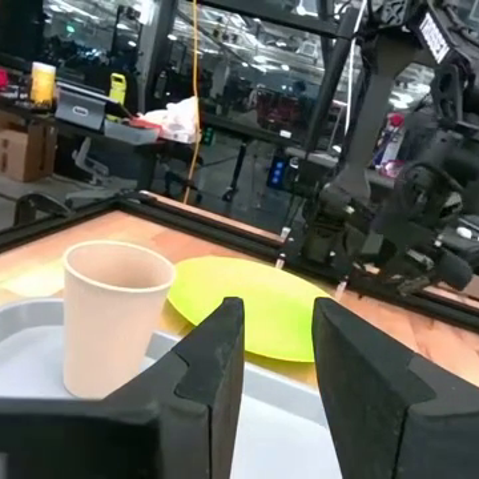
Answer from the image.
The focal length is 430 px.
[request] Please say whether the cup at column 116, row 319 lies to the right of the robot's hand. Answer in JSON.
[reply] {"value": false}
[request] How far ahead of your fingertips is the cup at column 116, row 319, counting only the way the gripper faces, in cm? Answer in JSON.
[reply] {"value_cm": 16.3}
